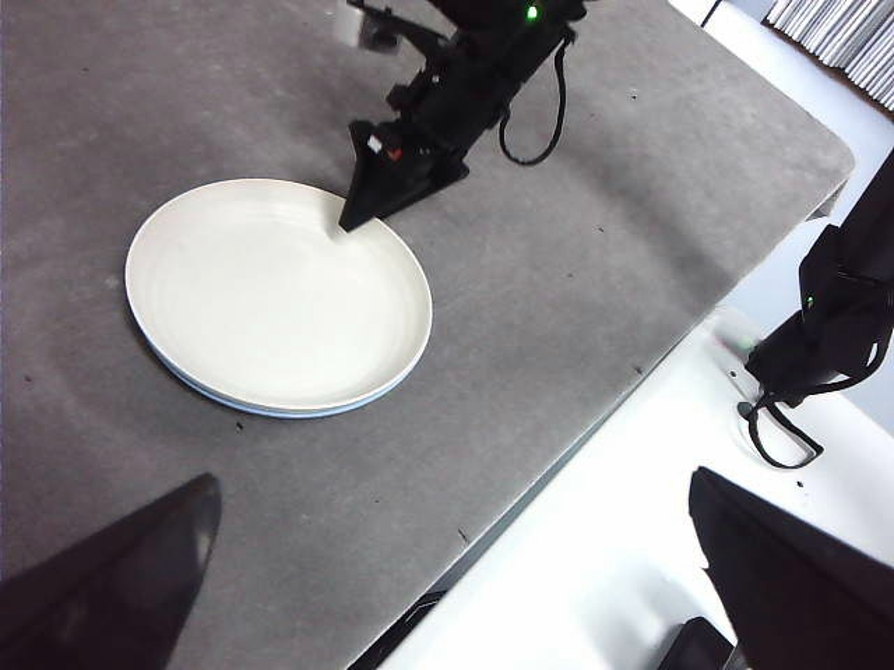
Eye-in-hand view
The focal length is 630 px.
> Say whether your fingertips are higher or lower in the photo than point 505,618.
The fingertips are higher in the photo.
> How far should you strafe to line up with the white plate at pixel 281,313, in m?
Close to 0.128 meters to the left.
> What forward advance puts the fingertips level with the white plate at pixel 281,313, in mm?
Approximately 330 millimeters.
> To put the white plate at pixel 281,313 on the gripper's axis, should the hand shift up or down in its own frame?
Shift down.
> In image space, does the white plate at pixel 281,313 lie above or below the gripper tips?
The white plate at pixel 281,313 appears above the gripper tips in the photo.
